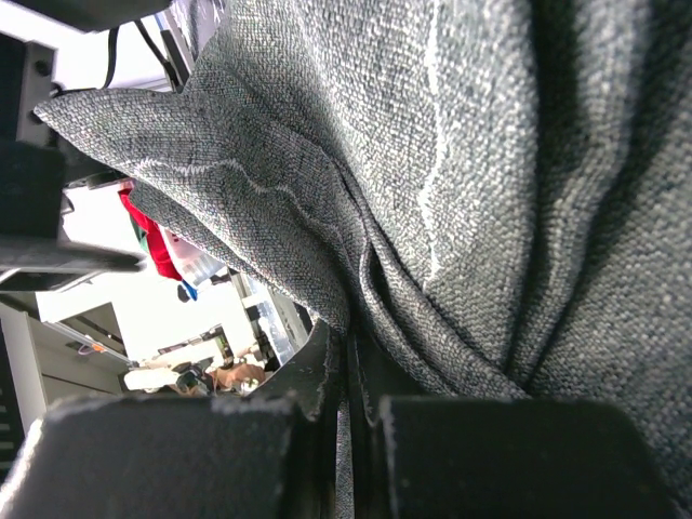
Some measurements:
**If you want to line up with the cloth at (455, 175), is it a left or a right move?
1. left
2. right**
2

